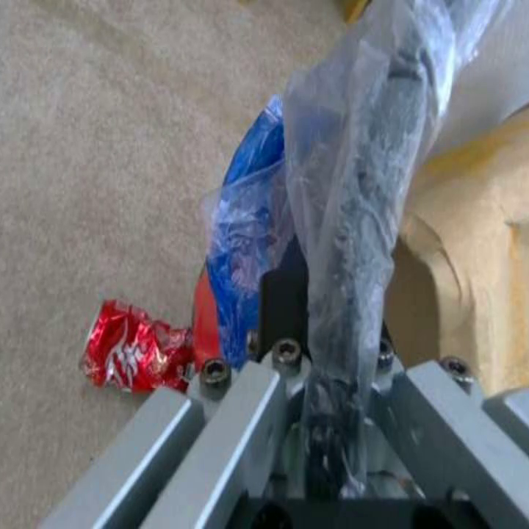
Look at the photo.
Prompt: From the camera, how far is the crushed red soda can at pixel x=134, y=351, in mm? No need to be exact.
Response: 339

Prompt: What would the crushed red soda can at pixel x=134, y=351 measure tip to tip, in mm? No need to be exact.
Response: 93

